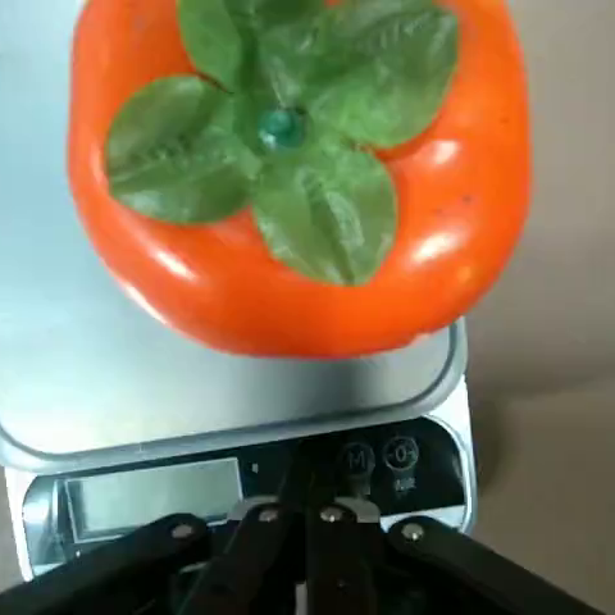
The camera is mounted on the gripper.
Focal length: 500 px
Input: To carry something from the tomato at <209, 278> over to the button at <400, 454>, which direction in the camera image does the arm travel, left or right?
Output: Right
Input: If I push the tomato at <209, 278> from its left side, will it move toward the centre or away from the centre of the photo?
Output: Toward the centre
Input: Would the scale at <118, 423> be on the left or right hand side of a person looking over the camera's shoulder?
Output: Left
